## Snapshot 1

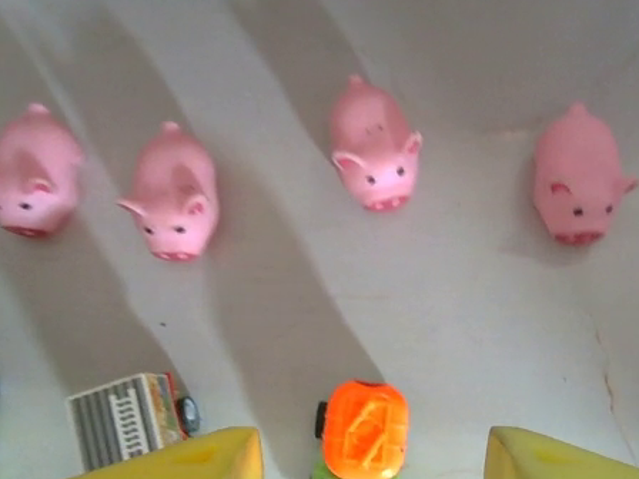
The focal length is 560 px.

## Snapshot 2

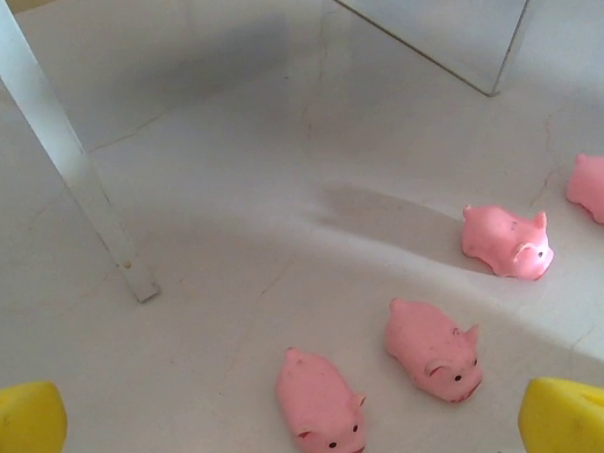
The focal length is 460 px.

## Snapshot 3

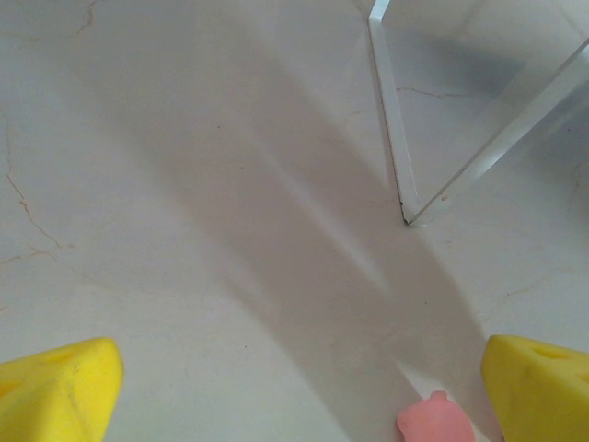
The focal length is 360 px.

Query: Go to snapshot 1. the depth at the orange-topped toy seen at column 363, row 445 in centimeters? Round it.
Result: Approx. 16 cm
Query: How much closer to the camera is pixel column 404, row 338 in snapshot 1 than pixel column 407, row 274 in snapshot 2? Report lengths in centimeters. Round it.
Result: 4 cm
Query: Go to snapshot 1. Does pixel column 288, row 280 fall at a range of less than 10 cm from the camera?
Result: No
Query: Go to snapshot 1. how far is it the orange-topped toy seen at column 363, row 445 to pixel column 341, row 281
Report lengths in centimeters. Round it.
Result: Approx. 7 cm
